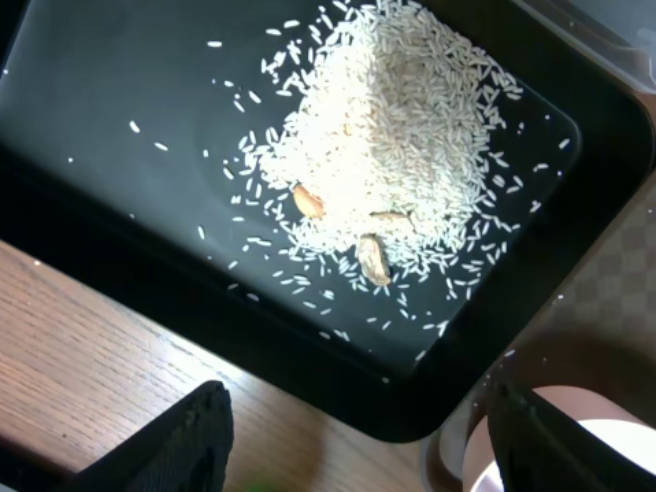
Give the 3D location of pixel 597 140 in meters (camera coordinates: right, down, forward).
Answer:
(0.124, -0.048, 0.195)

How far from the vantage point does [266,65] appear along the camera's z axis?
202 millimetres

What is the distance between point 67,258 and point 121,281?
0.024 meters

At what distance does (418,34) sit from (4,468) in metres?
0.328

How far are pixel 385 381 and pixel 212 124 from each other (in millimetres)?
161

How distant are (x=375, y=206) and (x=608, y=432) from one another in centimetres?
15.1

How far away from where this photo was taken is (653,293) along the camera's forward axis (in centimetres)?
22.4

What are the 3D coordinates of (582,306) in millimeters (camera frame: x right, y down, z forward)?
(136, 32, 228)

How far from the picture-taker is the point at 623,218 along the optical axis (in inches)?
8.44

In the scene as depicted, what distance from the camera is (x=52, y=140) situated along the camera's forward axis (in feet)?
0.712

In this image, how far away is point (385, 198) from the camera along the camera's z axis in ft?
0.696

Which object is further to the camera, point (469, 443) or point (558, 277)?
point (469, 443)

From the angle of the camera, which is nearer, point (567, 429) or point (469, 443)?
point (567, 429)

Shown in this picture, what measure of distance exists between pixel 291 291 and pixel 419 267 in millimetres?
68

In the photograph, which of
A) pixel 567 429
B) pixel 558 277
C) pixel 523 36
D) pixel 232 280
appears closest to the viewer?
pixel 567 429

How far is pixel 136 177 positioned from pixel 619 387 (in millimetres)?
283

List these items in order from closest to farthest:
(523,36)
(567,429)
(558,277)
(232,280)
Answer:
(567,429) → (523,36) → (558,277) → (232,280)

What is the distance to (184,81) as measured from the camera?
20.6cm

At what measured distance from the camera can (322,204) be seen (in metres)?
0.215

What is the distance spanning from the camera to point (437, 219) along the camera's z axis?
0.217 m

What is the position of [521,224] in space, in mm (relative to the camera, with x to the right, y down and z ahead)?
(97, -11, 218)

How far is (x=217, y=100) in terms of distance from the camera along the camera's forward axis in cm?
20.8
